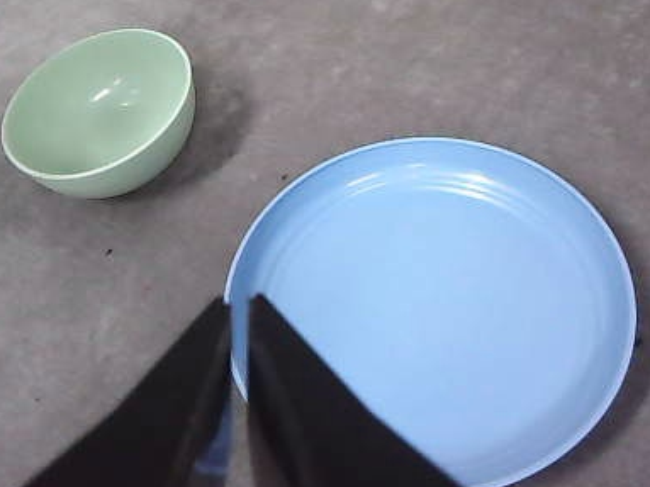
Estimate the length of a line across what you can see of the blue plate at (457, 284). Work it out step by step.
True size ~ 19.7 cm
Opposite edges: (254, 220), (621, 377)
Apparent size = sqrt((621 - 254)**2 + (377 - 220)**2) = 399 px
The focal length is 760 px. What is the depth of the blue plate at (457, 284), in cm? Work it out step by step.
Distance = focal length * true size / apparent size = 760 * 19.7 / 399 = 37.5 cm
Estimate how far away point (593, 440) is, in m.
0.343
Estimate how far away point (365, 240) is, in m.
0.434
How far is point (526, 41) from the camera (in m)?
0.506
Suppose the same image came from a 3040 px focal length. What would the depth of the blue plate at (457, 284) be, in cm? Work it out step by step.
Distance = focal length * true size / apparent size = 3040 * 19.7 / 399 = 150.1 cm
